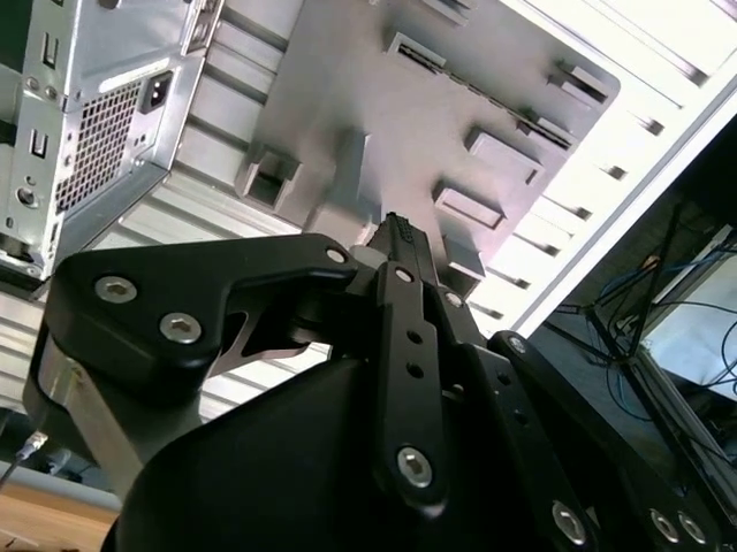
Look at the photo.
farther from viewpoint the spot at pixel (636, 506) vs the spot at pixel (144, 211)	The spot at pixel (144, 211).
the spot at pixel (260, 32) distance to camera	12.1 in.
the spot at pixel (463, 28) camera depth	11.6 in.
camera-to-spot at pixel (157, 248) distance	3.5 in.
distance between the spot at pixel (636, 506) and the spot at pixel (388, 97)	11.5 in.
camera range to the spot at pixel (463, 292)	14.5 in.
